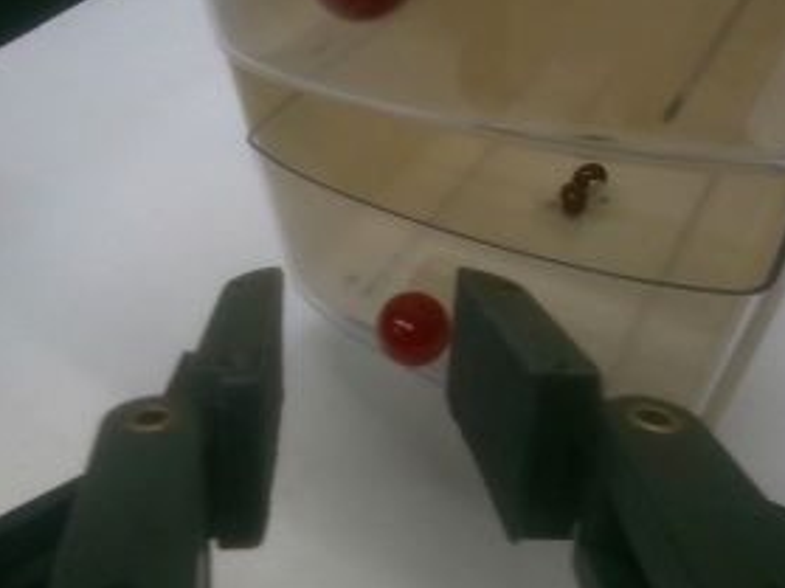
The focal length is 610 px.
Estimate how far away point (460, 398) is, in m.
0.09
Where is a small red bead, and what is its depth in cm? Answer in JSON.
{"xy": [412, 322], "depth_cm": 13.7}
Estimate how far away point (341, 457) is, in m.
0.18
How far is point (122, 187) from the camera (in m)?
0.31
